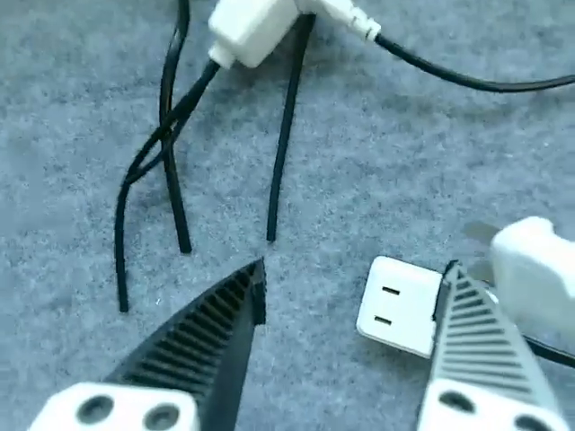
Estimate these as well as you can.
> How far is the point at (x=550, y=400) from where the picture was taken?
7 centimeters.
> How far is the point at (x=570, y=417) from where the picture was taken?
15 centimeters.
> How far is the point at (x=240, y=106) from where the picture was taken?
20 centimeters.
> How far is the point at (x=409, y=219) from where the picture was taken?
17 centimeters.
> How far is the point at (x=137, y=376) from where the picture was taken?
8 centimeters.
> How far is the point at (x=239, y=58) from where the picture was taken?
17 centimeters.
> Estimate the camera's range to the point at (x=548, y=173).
16 centimeters.
